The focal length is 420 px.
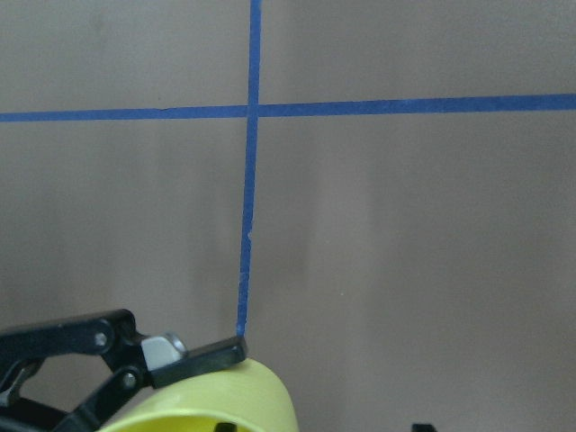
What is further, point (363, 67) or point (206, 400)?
point (363, 67)

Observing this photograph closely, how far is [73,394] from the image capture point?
449 millimetres

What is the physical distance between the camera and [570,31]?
0.255 metres

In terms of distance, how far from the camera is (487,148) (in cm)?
27.6

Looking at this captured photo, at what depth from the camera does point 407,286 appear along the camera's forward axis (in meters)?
0.302

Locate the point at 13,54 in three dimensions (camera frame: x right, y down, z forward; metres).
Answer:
(-0.305, -0.178, 0.460)

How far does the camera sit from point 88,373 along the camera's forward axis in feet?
1.435

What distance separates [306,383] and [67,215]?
0.300 metres

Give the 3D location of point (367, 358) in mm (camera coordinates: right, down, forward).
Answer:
(60, 110, 316)

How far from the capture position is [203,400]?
149mm

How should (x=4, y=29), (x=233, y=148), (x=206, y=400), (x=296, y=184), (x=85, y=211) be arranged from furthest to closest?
1. (x=4, y=29)
2. (x=85, y=211)
3. (x=233, y=148)
4. (x=296, y=184)
5. (x=206, y=400)

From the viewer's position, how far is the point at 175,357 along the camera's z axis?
17.2cm

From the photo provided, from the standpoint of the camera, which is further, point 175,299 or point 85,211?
point 85,211

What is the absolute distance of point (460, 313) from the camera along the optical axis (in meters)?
0.288

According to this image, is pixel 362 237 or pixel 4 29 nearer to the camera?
pixel 362 237

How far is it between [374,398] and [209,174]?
0.227 m

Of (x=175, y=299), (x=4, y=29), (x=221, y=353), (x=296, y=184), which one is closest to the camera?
(x=221, y=353)

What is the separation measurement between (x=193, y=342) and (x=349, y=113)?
24.5cm

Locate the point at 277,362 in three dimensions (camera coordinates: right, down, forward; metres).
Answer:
(-0.009, 0.124, 0.347)

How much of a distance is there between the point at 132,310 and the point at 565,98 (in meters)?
0.396

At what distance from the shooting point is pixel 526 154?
26.7 centimetres

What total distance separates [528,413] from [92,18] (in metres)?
0.500

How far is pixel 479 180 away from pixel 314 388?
0.667 ft
